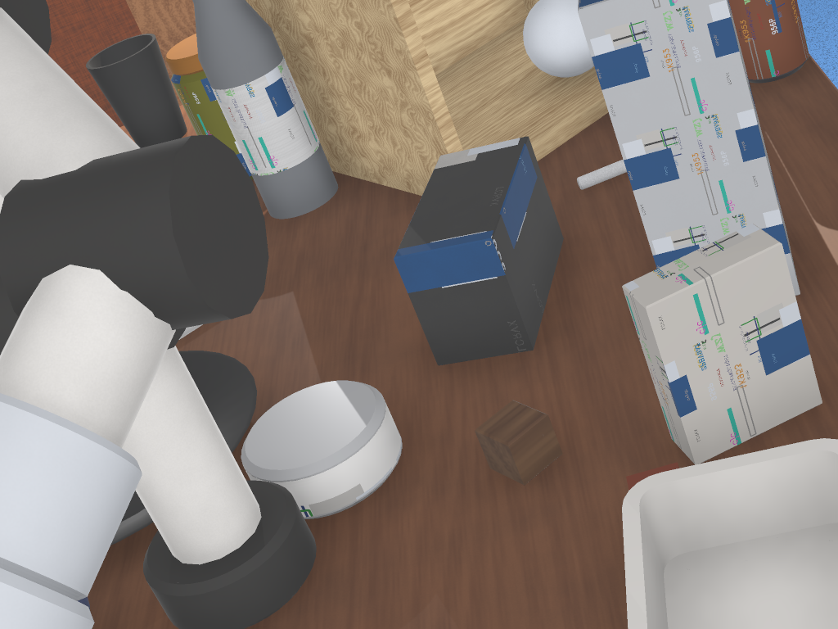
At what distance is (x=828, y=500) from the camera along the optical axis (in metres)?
0.597

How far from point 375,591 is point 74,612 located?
26.2cm

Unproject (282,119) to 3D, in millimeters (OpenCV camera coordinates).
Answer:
(-104, -148, 1057)

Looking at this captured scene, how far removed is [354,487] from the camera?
73.4 centimetres

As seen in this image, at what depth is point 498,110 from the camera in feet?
3.605

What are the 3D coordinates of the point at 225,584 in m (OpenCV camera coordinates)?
(-0.093, 0.130, 0.670)

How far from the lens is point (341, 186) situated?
43.81 inches

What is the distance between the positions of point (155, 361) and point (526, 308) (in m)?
0.370

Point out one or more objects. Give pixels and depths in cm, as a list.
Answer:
- ball (556, 38): 106.1 cm
- box (481, 252): 77.9 cm

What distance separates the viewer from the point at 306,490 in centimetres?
73.0

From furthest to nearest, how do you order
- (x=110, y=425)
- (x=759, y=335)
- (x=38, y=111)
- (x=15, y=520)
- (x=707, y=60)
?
(x=707, y=60), (x=759, y=335), (x=38, y=111), (x=110, y=425), (x=15, y=520)

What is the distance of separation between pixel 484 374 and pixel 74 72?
262.1 centimetres

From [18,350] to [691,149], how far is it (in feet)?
1.297

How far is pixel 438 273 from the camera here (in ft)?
2.603

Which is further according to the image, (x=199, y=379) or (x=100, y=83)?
(x=100, y=83)

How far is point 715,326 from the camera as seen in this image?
2.105 feet

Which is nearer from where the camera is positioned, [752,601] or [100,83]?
[752,601]

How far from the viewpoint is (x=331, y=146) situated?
1121 mm
